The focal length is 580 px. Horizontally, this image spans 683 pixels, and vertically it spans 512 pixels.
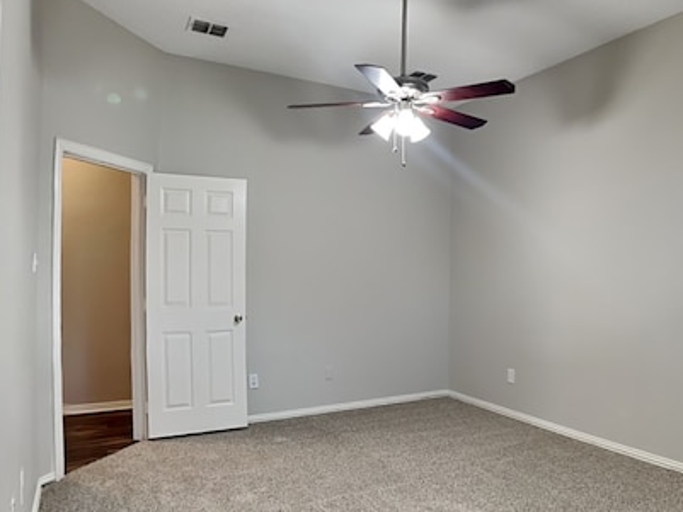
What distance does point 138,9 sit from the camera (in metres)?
3.97

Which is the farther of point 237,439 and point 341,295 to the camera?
point 341,295

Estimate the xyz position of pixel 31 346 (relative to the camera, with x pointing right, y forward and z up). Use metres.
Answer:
(-1.65, 3.20, -0.49)

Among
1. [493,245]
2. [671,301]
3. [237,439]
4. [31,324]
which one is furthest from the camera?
[493,245]

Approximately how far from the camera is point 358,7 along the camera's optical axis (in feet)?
12.7

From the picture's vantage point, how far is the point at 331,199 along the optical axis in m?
5.35

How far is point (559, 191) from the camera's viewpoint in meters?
4.60

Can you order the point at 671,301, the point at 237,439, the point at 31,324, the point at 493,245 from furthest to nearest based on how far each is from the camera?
the point at 493,245 → the point at 237,439 → the point at 671,301 → the point at 31,324

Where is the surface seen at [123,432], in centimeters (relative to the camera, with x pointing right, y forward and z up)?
(-175, 474, -143)

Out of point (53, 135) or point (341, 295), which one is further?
point (341, 295)

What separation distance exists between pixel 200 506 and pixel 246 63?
3.42 m

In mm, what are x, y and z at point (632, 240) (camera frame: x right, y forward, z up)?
(2059, 3990, 108)

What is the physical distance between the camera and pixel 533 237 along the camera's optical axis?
4814mm

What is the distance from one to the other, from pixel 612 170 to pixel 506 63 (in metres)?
1.26

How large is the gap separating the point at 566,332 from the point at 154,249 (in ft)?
10.7

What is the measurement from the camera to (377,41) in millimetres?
4390

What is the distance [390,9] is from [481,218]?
2.23 meters

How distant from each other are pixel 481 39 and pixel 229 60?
1996mm

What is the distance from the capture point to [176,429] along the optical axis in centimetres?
445

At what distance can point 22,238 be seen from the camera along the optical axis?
275 centimetres

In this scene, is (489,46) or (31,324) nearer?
(31,324)

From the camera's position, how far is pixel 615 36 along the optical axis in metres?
4.13

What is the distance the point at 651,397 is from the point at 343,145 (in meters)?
3.30
